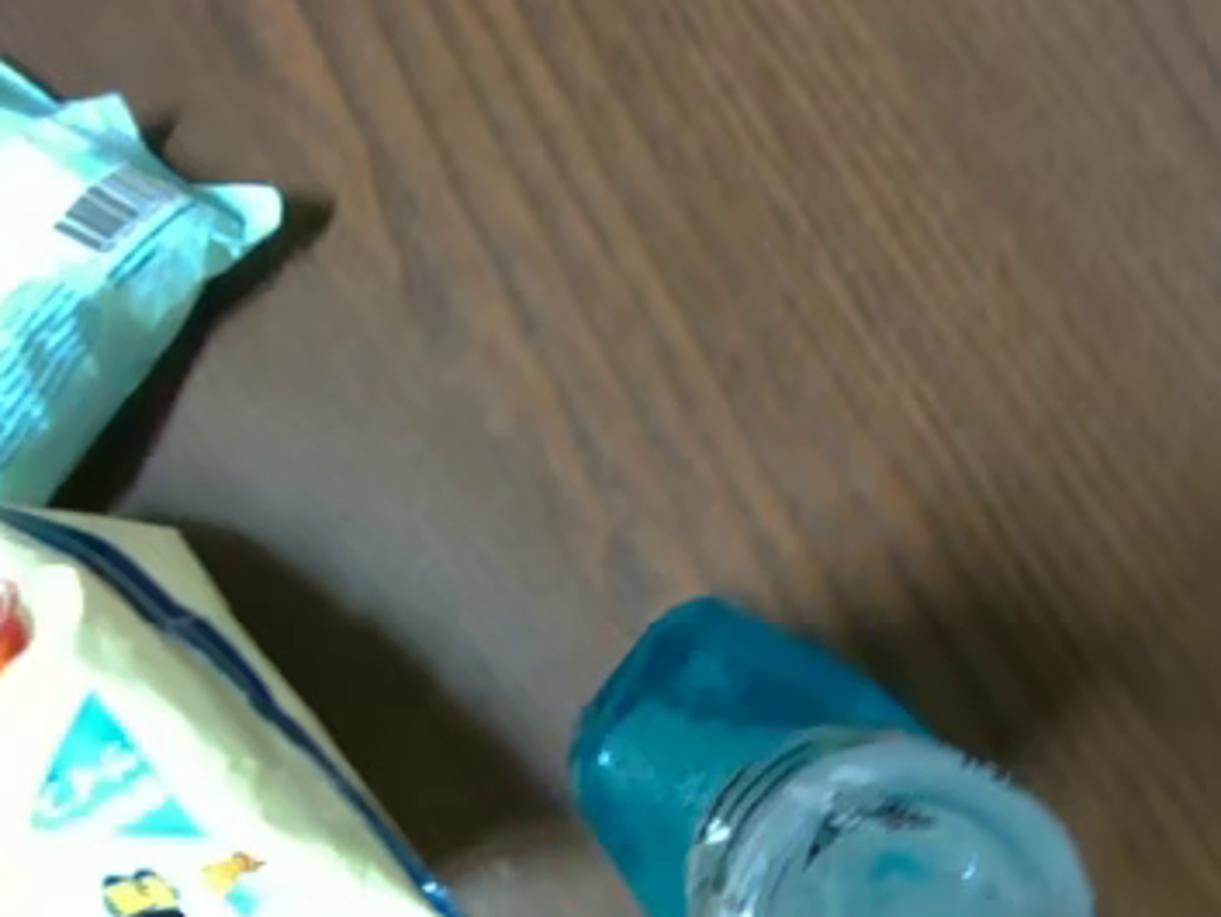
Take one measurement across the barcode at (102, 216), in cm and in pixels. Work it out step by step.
Real size ≈ 2.3 cm
Edge pixels: (73, 239), (152, 177)
Size in the image = sqrt((152 - 73)^2 + (239 - 177)^2) = 100 px
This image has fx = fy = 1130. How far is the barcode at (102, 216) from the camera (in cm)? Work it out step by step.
Distance = focal length * real size / size in the image = 1130 * 2.3 / 100 = 26.0 cm
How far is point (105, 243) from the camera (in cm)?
23.7
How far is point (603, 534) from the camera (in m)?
0.265
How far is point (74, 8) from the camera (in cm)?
26.8
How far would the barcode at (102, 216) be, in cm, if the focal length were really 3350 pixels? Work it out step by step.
Distance = focal length * real size / size in the image = 3350 * 2.3 / 100 = 77.0 cm
